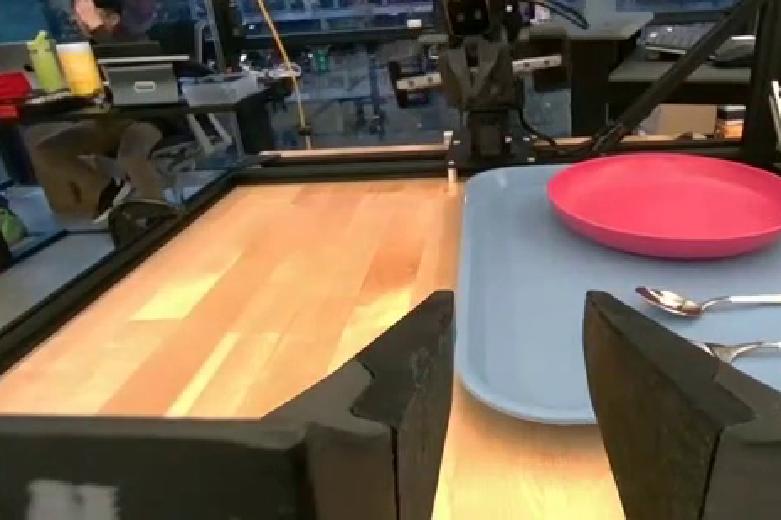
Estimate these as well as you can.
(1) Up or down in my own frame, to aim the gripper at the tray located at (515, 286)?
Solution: down
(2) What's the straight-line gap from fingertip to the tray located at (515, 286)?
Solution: 360 mm
